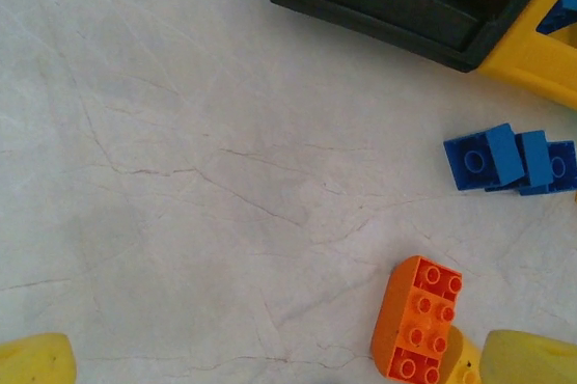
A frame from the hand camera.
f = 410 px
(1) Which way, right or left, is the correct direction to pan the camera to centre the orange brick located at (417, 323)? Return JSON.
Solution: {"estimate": "right"}
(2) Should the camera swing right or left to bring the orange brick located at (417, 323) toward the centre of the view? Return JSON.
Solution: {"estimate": "right"}
